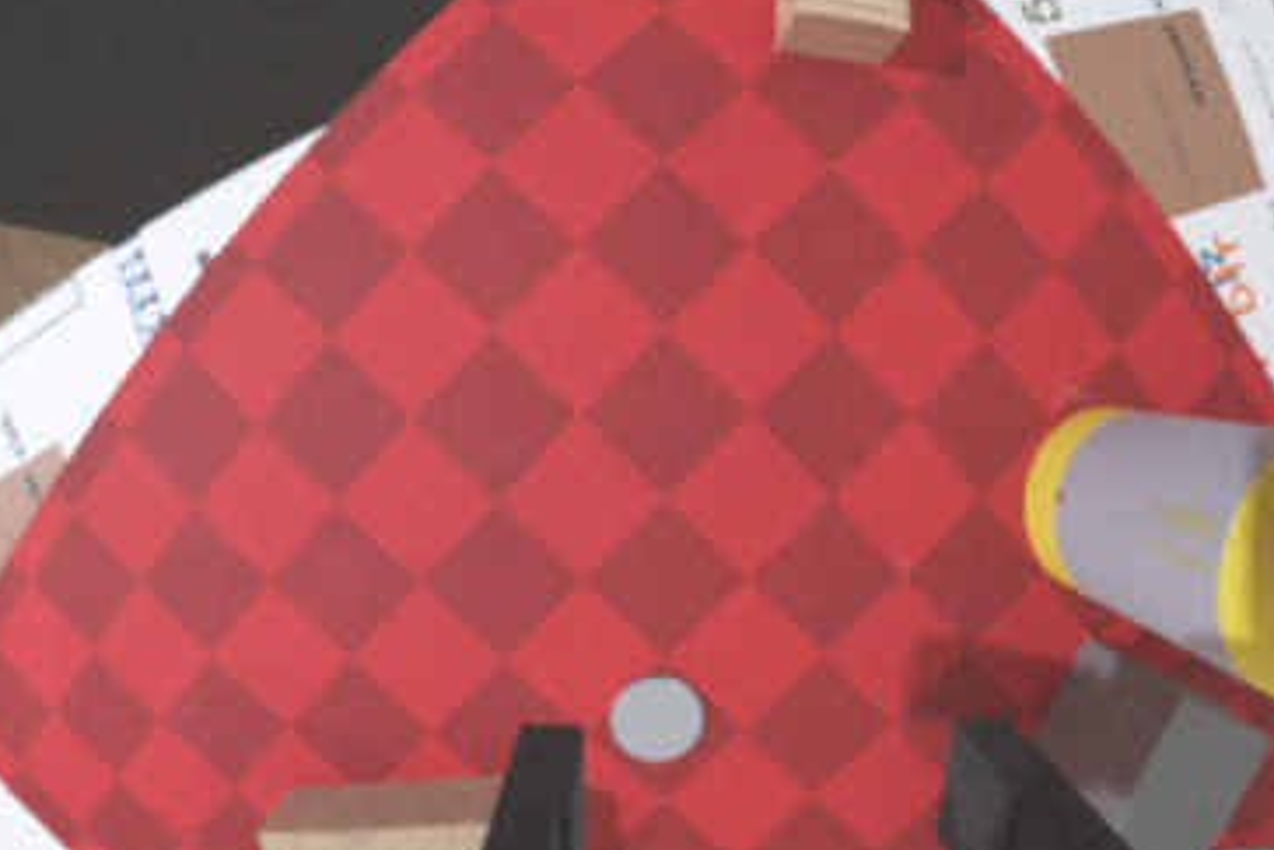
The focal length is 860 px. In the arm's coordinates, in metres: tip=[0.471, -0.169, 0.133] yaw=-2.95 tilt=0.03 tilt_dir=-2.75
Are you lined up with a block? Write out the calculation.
Block: at (1149, 757)
Where the gripper would land: (703, 604)
Offset right in the image ≈ 0.095 m
Offset up in the image ≈ -0.024 m
Image right, in the arm's axes = (cos(yaw), sin(yaw)) = (cos(-2.95), sin(-2.95)) = (-0.982, -0.190)
Image up, in the arm's axes = (-sin(yaw), cos(yaw)) = (0.190, -0.982)
Move = offset right × image right + offset up × image up = 0.095 × (-0.982, -0.190) + (-0.024) × (0.190, -0.982) = (-0.098, 0.006) m
New position = tip + move = (0.471, -0.169) + (-0.098, 0.006) = (0.373, -0.163) m
Length of the move = √((-0.098)² + 0.006²) = 0.098 m
Lined up (within 0.02 m)? 0.098 ≥ 0.02, so no
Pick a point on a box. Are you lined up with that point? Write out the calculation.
Box: at (379, 848)
Where the gripper would land: (703, 604)
Offset right in the image ≈ -0.073 m
Offset up in the image ≈ -0.051 m
Image right, in the arm's axes = (cos(yaw), sin(yaw)) = (cos(-2.95), sin(-2.95)) = (-0.982, -0.190)
Image up, in the arm's axes = (-sin(yaw), cos(yaw)) = (0.190, -0.982)
Move = offset right × image right + offset up × image up = -0.073 × (-0.982, -0.190) + (-0.051) × (0.190, -0.982) = (0.062, 0.064) m
New position = tip + move = (0.471, -0.169) + (0.062, 0.064) = (0.533, -0.105) m
Length of the move = √(0.062² + 0.064²) = 0.089 m
Lined up (within 0.02 m)? 0.089 ≥ 0.02, so no
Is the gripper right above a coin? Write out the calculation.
Coin: at (656, 718)
Where the gripper would land: (703, 604)
Offset right in the image ≈ -0.010 m
Offset up in the image ≈ -0.028 m
Image right, in the arm's axes = (cos(yaw), sin(yaw)) = (cos(-2.95), sin(-2.95)) = (-0.982, -0.190)
Image up, in the arm's axes = (-sin(yaw), cos(yaw)) = (0.190, -0.982)
Move = offset right × image right + offset up × image up = -0.010 × (-0.982, -0.190) + (-0.028) × (0.190, -0.982) = (0.005, 0.029) m
New position = tip + move = (0.471, -0.169) + (0.005, 0.029) = (0.476, -0.140) m
Length of the move = √(0.005² + 0.029²) = 0.029 m
Lined up (within 0.02 m)? 0.029 ≥ 0.02, so no
